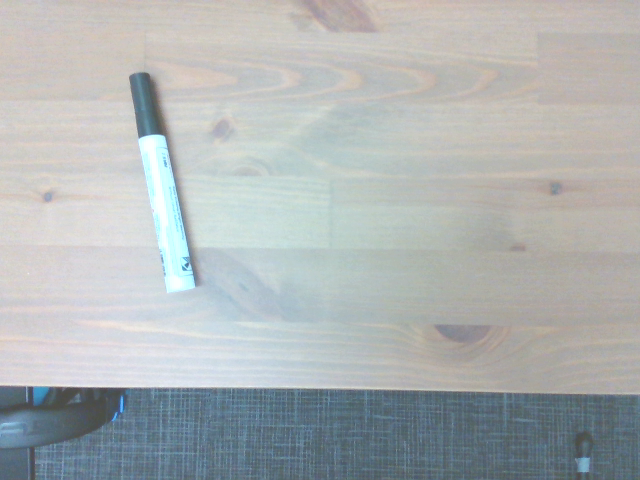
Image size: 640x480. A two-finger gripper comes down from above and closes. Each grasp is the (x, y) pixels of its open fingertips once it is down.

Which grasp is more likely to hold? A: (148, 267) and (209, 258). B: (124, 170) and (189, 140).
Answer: B

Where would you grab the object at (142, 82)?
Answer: [[132, 188], [192, 176]]

